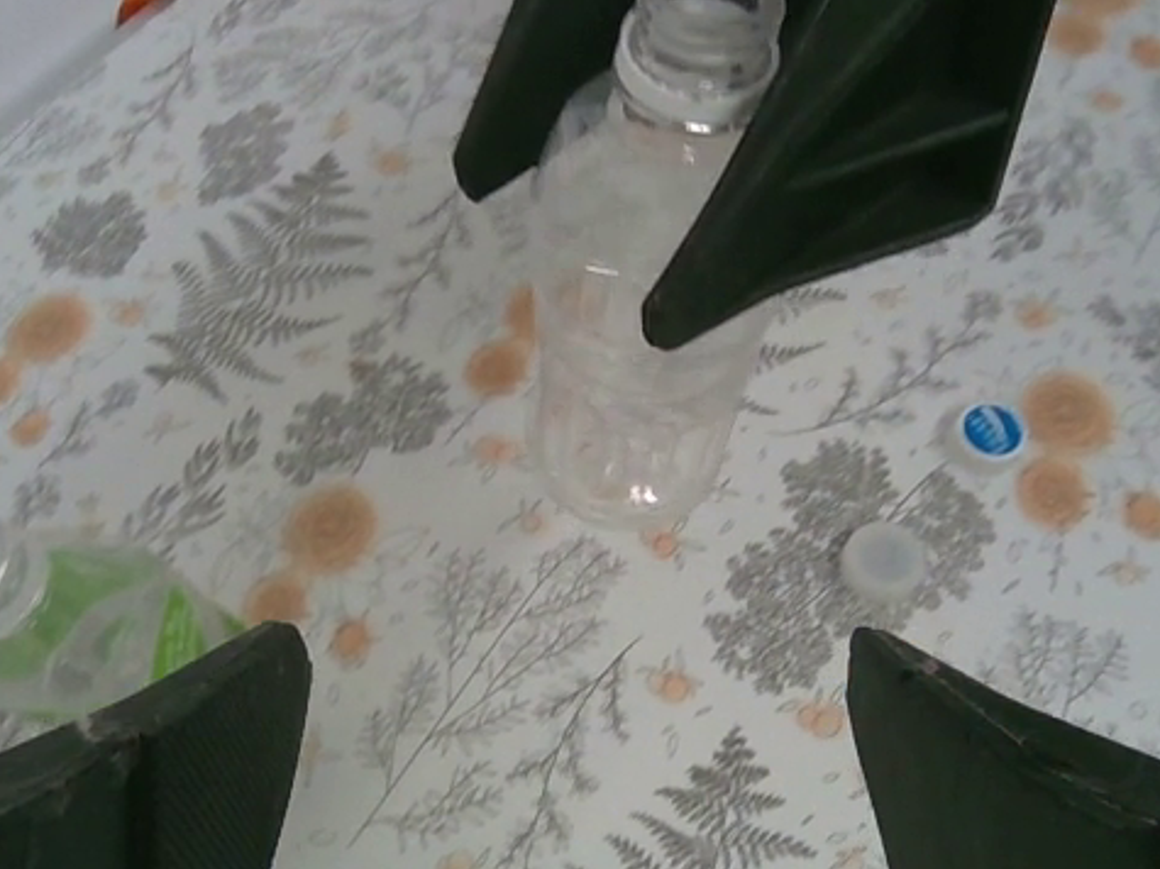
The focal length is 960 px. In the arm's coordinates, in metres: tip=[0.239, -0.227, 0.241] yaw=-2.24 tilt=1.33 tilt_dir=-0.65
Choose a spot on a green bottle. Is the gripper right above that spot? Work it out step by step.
Green bottle: pixel (50, 621)
Where the gripper would land: (629, 848)
Error right in the picture ~ -0.160 m
Error up in the picture ~ 0.046 m
Picture right, in the arm's axes = (cos(yaw), sin(yaw)) = (cos(-2.24), sin(-2.24)) = (-0.620, -0.784)
Picture up, in the arm's axes = (-sin(yaw), cos(yaw)) = (0.784, -0.620)
Move = error right * picture right + error up * picture up = -0.160 * (-0.620, -0.784) + 0.046 * (0.784, -0.620) = (0.135, 0.097) m
Target = tip + move = (0.239, -0.227) + (0.135, 0.097) = (0.374, -0.130) m
Distance to move = sqrt(0.135**2 + 0.097**2) = 0.166 m
Lined up (within 0.02 m)? 0.166 >= 0.02, so no
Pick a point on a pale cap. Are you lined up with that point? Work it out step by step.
Pale cap: pixel (880, 560)
Where the gripper would land: (629, 848)
Error right in the picture ~ 0.104 m
Error up in the picture ~ 0.109 m
Picture right, in the arm's axes = (cos(yaw), sin(yaw)) = (cos(-2.24), sin(-2.24)) = (-0.620, -0.784)
Picture up, in the arm's axes = (-sin(yaw), cos(yaw)) = (0.784, -0.620)
Move = error right * picture right + error up * picture up = 0.104 * (-0.620, -0.784) + 0.109 * (0.784, -0.620) = (0.021, -0.149) m
Target = tip + move = (0.239, -0.227) + (0.021, -0.149) = (0.260, -0.376) m
Distance to move = sqrt(0.021**2 + (-0.149)**2) = 0.150 m
Lined up (within 0.02 m)? 0.150 >= 0.02, so no
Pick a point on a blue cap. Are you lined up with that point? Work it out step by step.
Blue cap: pixel (987, 430)
Where the gripper would land: (629, 848)
Error right in the picture ~ 0.155 m
Error up in the picture ~ 0.163 m
Picture right, in the arm's axes = (cos(yaw), sin(yaw)) = (cos(-2.24), sin(-2.24)) = (-0.620, -0.784)
Picture up, in the arm's axes = (-sin(yaw), cos(yaw)) = (0.784, -0.620)
Move = error right * picture right + error up * picture up = 0.155 * (-0.620, -0.784) + 0.163 * (0.784, -0.620) = (0.032, -0.223) m
Target = tip + move = (0.239, -0.227) + (0.032, -0.223) = (0.271, -0.450) m
Distance to move = sqrt(0.032**2 + (-0.223)**2) = 0.225 m
Lined up (within 0.02 m)? 0.225 >= 0.02, so no
